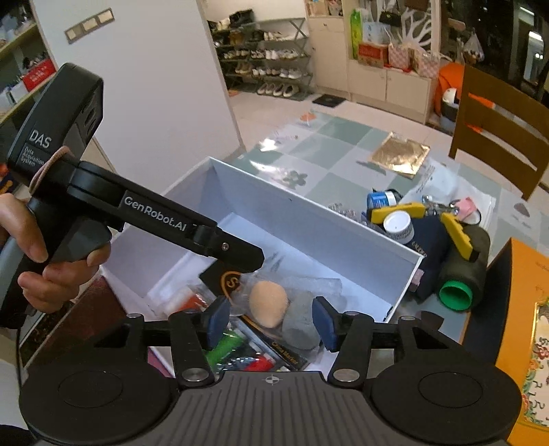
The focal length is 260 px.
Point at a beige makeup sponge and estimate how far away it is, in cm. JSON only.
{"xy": [269, 304], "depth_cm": 24.9}
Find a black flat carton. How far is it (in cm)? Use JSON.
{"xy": [223, 278], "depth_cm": 31.5}
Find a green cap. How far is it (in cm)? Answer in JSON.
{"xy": [455, 295], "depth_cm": 23.9}
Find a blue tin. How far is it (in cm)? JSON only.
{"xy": [381, 199], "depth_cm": 32.1}
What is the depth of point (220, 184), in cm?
35.8
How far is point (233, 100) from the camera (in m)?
2.589
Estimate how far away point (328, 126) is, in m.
0.525
